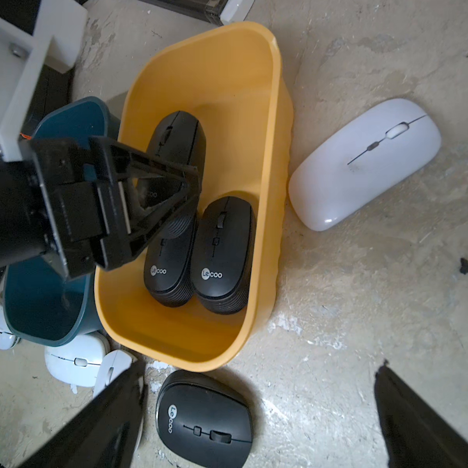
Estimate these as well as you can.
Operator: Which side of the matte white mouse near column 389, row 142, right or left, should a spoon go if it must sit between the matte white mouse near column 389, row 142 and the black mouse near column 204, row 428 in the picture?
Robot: Left.
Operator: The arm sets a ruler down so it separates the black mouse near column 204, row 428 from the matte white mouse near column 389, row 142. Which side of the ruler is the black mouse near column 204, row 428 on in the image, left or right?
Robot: Left.
